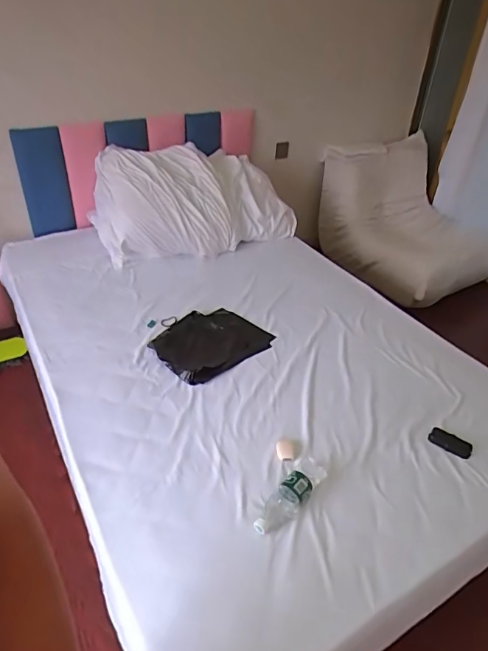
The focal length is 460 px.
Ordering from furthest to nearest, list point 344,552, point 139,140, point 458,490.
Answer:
point 139,140 → point 458,490 → point 344,552

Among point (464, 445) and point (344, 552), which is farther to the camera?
point (464, 445)

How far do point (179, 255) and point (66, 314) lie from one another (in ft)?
1.937

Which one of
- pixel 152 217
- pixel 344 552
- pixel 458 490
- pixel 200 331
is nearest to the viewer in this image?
pixel 344 552

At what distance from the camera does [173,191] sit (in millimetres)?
2137

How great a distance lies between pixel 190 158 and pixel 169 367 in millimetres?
1242

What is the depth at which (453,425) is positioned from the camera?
4.290 feet

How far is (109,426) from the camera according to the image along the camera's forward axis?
4.371 ft

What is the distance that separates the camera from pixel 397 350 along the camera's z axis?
161.3cm

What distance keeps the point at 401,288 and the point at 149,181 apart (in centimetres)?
147.9

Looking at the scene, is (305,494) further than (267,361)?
No

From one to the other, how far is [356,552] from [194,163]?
6.121ft

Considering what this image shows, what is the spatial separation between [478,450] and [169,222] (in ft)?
4.935

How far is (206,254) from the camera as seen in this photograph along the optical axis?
2.177 metres

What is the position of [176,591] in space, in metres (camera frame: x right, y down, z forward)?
(-0.142, 0.558, 0.969)

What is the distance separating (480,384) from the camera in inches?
57.77

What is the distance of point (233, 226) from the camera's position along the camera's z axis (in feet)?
7.152

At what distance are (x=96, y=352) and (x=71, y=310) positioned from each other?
36.4 centimetres

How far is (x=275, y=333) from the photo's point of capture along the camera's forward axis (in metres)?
1.681

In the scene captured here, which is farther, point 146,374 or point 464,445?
point 146,374

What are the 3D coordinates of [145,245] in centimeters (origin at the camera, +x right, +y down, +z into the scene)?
(-43.6, -35.4, 204.5)

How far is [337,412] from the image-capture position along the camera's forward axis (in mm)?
1366

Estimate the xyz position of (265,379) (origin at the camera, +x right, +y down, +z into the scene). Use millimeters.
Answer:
(70, 173, 1477)
